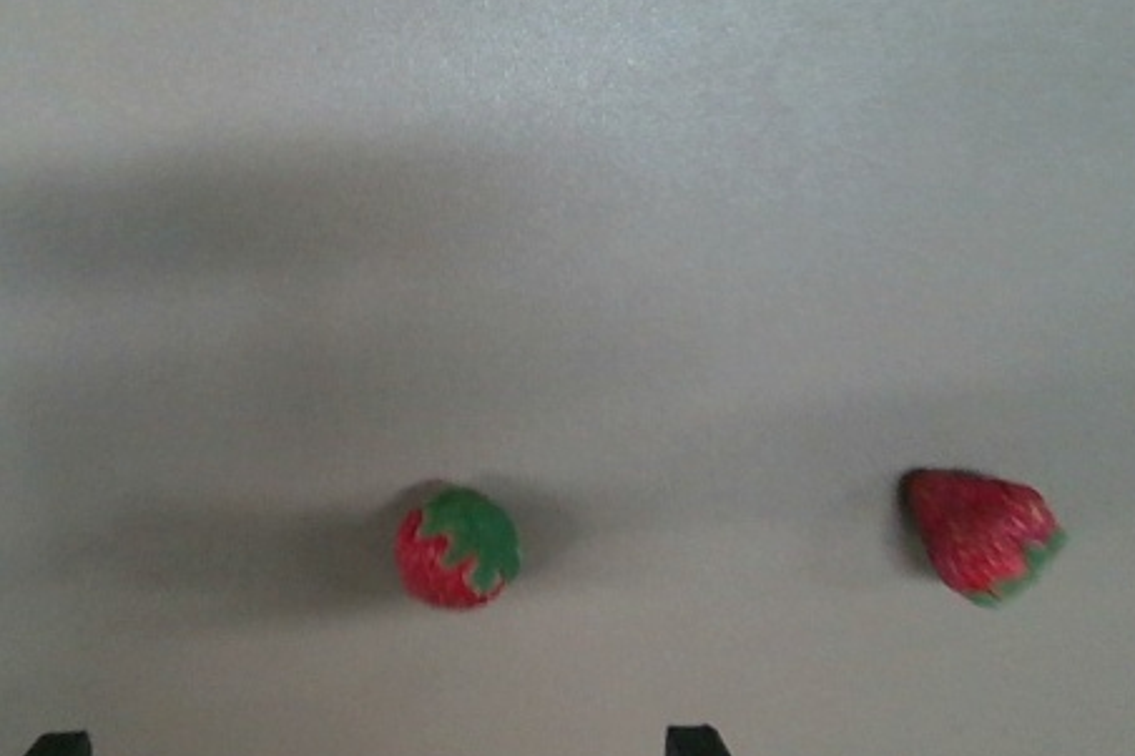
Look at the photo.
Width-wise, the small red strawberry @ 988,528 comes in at 0.030 m.
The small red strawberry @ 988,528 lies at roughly 0.244 m from the camera.
